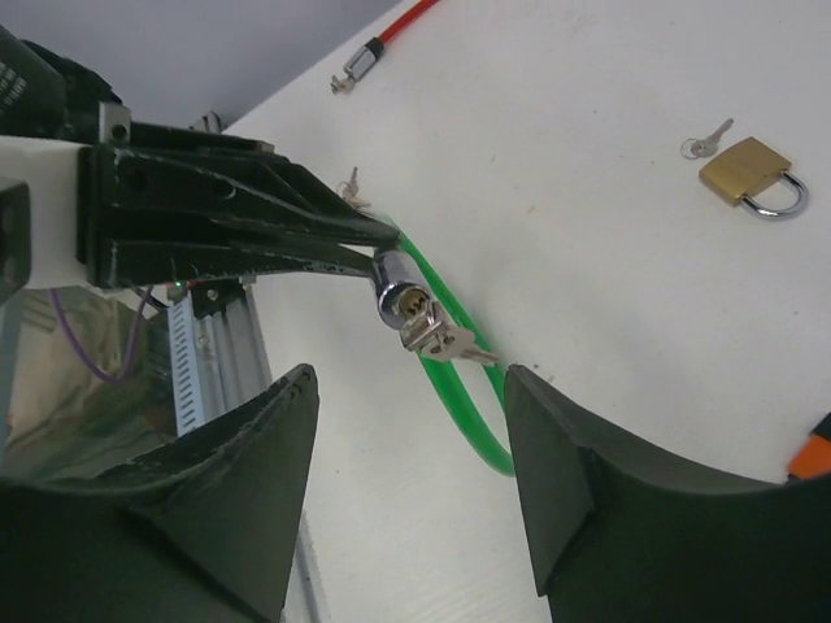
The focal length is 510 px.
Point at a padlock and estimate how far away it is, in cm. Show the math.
Pixel: (748, 168)
Endpoints: (719, 155), (801, 210)
Apparent size = √((801 − 719)² + (210 − 155)²) = 99 px
Actual size ≈ 7.1 cm
Distance = focal length × actual size ÷ apparent size = 510 × 7.1 ÷ 99 = 36.6 cm
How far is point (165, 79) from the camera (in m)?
0.76
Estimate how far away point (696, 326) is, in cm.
36.3
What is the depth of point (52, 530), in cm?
4.4
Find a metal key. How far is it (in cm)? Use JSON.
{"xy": [703, 148], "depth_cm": 42.0}
